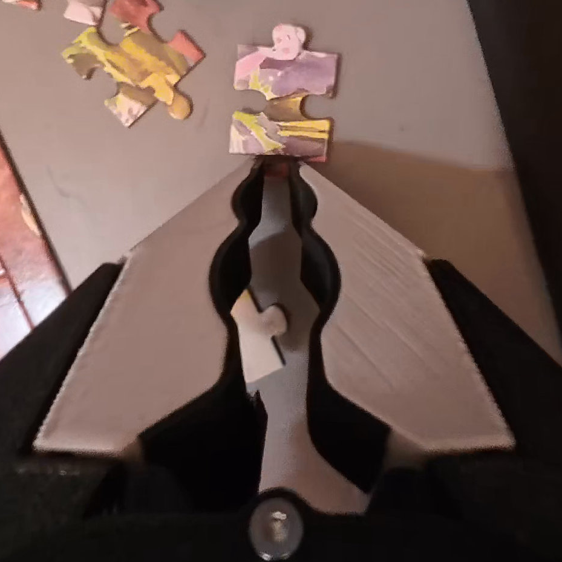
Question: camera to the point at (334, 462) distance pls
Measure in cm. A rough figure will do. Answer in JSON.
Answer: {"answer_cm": 8}

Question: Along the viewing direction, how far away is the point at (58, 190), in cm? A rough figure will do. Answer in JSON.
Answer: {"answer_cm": 16}

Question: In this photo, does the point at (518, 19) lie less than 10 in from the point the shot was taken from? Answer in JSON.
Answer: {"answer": true}

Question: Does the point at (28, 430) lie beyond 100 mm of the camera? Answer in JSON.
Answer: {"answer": false}

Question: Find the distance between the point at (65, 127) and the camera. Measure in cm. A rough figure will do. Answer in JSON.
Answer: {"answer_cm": 15}

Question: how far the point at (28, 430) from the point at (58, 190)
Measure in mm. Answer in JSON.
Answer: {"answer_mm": 109}

